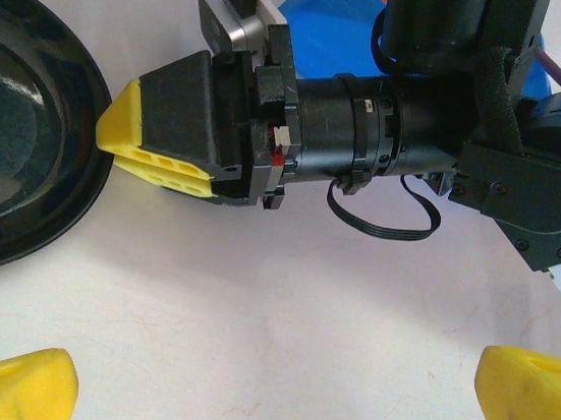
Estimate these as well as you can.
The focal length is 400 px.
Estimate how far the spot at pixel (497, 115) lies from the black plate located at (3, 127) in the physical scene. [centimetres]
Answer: approximately 22.0 cm
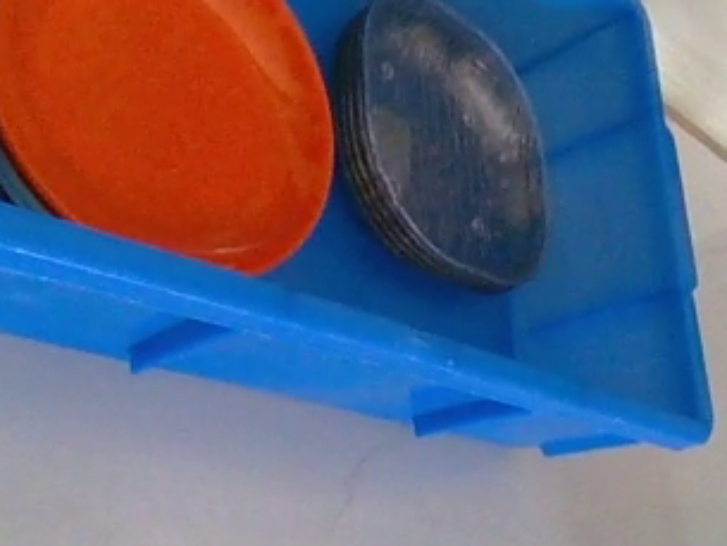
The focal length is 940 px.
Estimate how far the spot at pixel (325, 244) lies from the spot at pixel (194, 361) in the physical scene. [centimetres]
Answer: approximately 11.1 cm
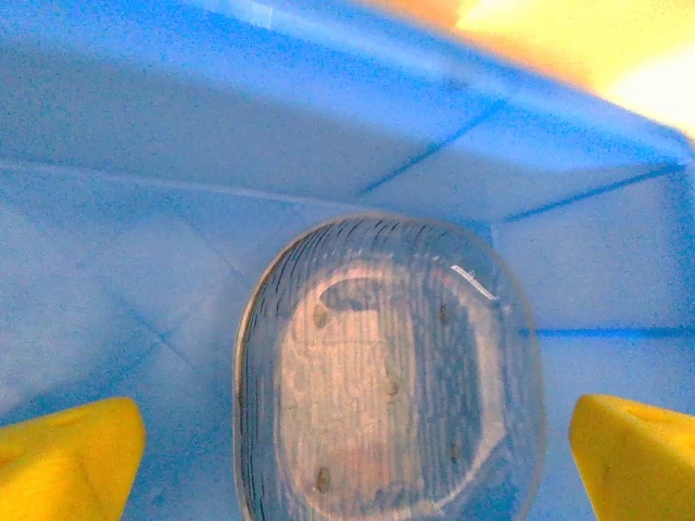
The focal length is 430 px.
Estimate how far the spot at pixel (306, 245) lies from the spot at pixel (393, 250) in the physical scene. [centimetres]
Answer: approximately 4.1 cm
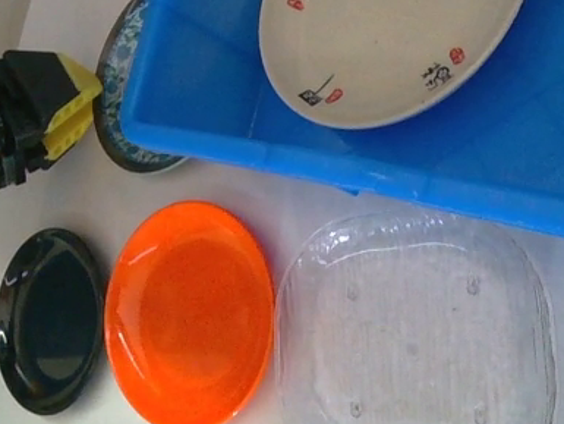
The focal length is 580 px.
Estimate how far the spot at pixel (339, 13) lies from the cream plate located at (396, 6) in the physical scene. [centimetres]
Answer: approximately 3.4 cm
